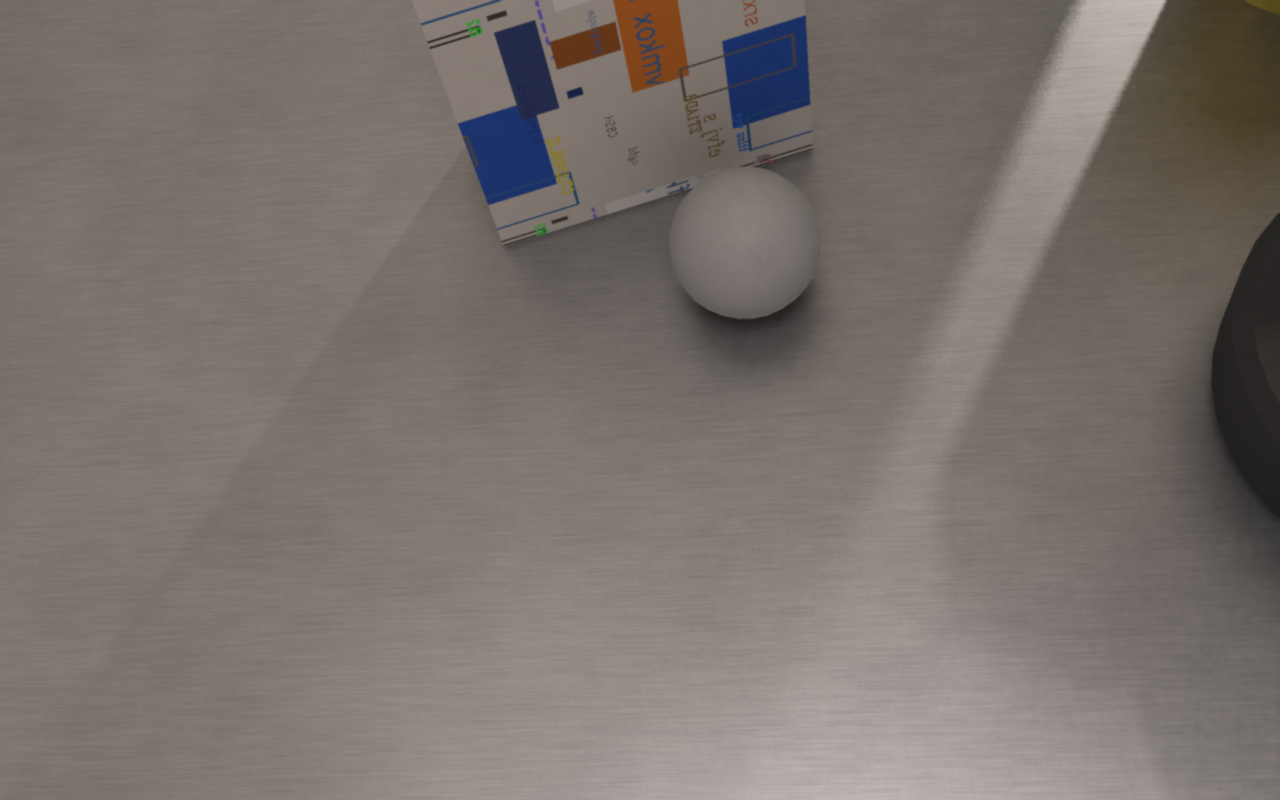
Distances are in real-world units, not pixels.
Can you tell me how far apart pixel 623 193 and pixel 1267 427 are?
181 millimetres

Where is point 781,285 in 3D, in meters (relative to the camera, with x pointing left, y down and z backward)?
(-0.036, -0.029, -0.417)

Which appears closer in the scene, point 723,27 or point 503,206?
point 723,27

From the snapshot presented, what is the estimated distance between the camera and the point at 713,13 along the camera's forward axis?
402 mm

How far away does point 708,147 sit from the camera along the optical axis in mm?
449

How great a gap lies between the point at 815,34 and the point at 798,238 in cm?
9.6

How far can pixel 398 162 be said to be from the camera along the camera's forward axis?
48.1cm

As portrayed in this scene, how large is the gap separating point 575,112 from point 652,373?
7.2cm

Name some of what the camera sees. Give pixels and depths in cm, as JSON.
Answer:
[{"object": "ball", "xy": [744, 242], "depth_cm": 41.0}]

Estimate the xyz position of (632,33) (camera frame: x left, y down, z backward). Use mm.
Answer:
(2, -90, -400)

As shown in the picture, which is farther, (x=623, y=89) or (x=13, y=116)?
(x=13, y=116)

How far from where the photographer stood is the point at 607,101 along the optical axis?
0.420 metres

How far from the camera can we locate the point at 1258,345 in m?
0.382

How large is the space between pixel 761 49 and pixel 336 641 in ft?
0.610

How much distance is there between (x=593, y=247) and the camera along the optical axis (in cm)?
45.9

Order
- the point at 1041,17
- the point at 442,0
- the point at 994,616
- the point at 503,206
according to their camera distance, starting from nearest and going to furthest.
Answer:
the point at 442,0 → the point at 994,616 → the point at 503,206 → the point at 1041,17

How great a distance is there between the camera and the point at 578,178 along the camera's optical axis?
17.50 inches

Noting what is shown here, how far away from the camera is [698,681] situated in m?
0.399
